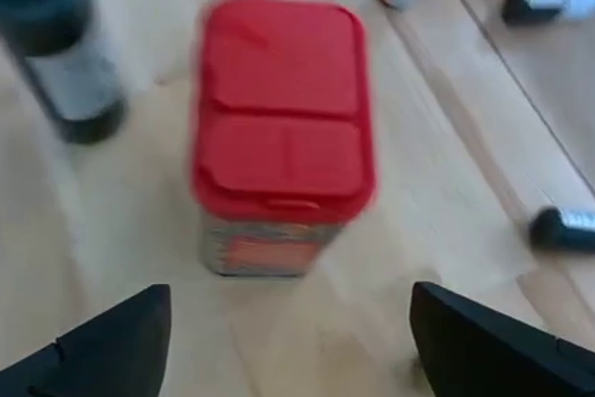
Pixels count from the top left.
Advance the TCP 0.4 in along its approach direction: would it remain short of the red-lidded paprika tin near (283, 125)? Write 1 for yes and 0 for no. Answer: 1
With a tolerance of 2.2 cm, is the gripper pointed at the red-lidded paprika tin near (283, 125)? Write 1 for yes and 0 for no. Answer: 0
